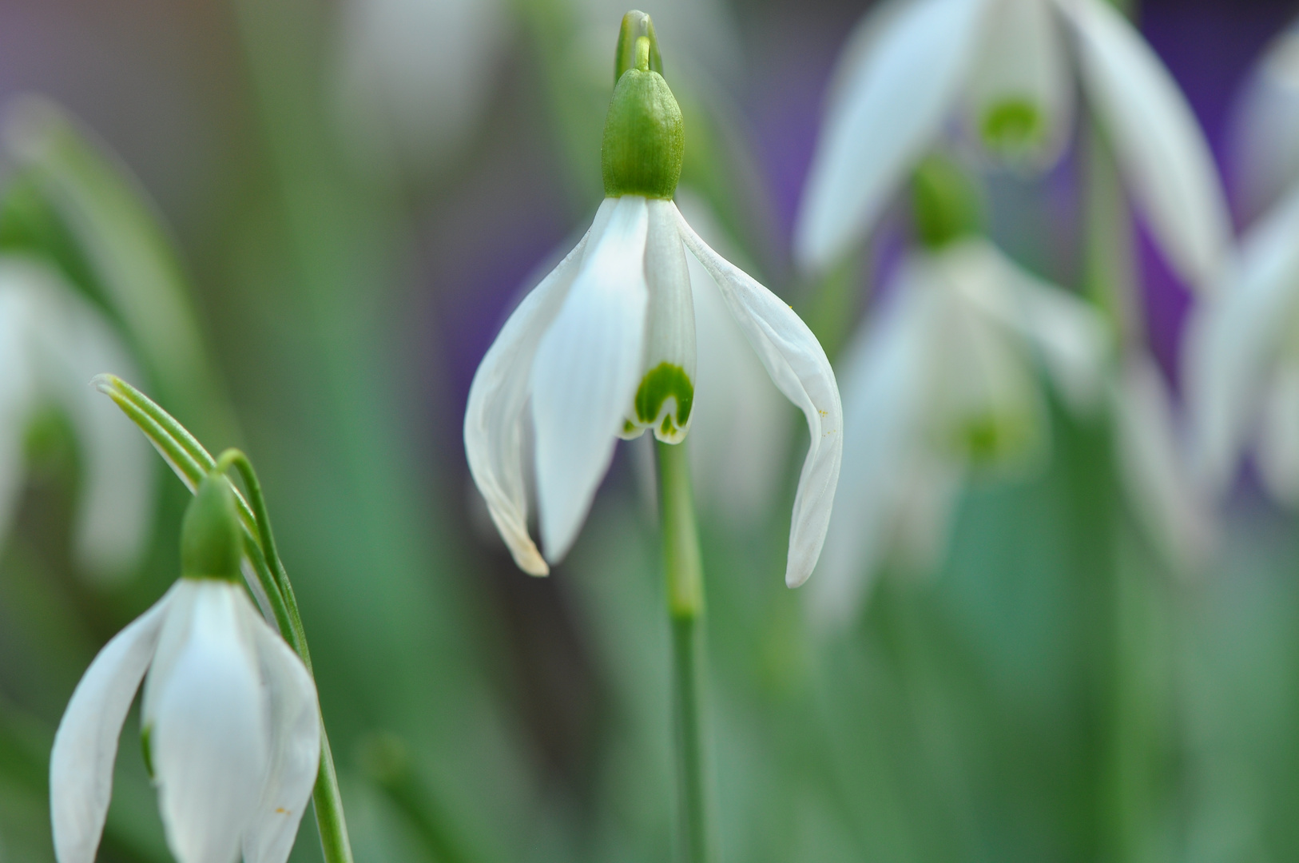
Operator: Can I get the width of the blossom with green heart marking at (633, 344)?
Robot: The width across the blossom with green heart marking at (633, 344) works out to 1.8 cm.
Operator: What's the span of the blossom with green heart marking at (633, 344) along its longest direction?
Robot: The longest side of the blossom with green heart marking at (633, 344) is approximately 3.2 cm.
Operator: What's the spatial distance between the outer petal segment at (796, 386) and the blossom with green heart marking at (633, 344)?
Robot: Measured point to point, the outer petal segment at (796, 386) and the blossom with green heart marking at (633, 344) are 1.0 cm apart.
Operator: What size is the outer petal segment at (796, 386) along its longest edge?
Robot: The real-world length of the outer petal segment at (796, 386) comes to approximately 2.1 cm.
